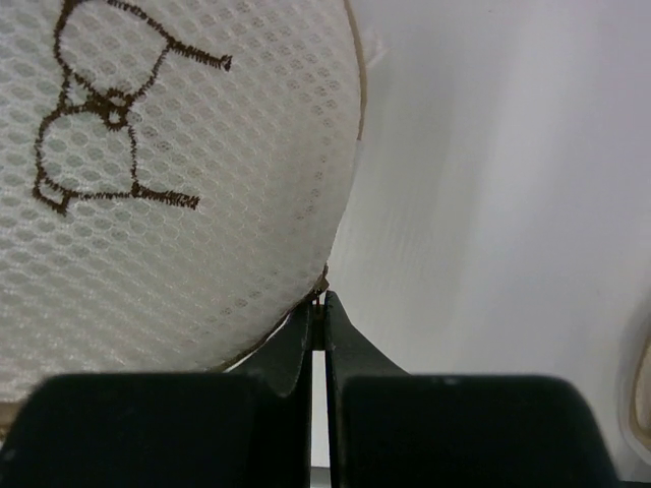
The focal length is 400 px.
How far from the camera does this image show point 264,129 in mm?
110

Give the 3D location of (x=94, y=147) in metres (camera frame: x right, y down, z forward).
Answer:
(-0.055, -0.023, 0.095)

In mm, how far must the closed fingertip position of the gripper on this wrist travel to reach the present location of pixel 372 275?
80

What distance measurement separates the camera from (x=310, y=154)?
117mm

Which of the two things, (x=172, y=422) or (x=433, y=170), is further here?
(x=433, y=170)

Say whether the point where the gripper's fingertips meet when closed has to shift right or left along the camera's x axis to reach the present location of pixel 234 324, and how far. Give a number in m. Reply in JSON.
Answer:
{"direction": "left", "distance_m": 0.024}

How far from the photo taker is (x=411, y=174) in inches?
8.45

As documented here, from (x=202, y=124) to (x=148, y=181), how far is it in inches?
0.80

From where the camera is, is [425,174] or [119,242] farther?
[425,174]

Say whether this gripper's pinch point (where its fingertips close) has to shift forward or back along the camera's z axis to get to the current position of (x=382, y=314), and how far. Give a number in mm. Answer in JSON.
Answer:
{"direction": "forward", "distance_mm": 81}

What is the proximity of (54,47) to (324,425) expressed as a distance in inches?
8.89

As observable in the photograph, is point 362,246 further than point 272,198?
Yes

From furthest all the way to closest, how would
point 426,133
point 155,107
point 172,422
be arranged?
point 426,133 → point 155,107 → point 172,422

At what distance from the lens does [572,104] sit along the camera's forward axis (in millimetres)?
220

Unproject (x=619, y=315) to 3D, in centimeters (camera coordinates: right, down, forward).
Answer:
(19.4, 4.6, 25.8)

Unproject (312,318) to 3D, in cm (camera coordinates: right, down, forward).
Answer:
(-0.3, 2.2, 11.9)

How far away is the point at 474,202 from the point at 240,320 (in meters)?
0.161

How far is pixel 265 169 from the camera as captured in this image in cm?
11.2

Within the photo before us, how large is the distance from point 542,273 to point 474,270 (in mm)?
46

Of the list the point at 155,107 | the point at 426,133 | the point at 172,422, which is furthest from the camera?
the point at 426,133

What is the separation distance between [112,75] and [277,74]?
4.1cm

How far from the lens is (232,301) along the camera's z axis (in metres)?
0.114

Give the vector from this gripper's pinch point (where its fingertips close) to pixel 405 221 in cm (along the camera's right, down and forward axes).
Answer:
(4.7, -3.4, 7.1)

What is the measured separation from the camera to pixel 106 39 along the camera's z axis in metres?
0.090

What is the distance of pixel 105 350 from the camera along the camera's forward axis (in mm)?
102

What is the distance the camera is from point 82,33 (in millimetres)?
89
